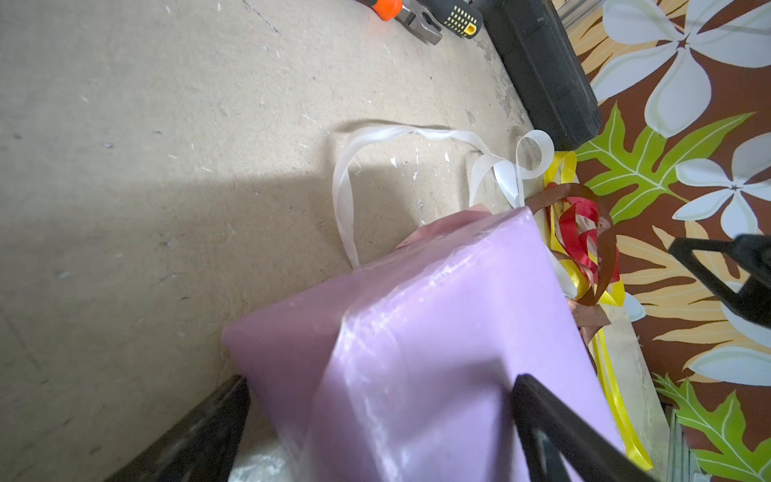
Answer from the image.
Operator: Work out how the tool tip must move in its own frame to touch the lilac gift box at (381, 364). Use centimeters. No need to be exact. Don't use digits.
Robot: Zero centimetres to the left, then four centimetres up, then two centimetres back
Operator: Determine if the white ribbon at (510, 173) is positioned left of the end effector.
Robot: Nope
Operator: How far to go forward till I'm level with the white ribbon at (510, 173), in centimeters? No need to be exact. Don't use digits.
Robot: Twenty-seven centimetres
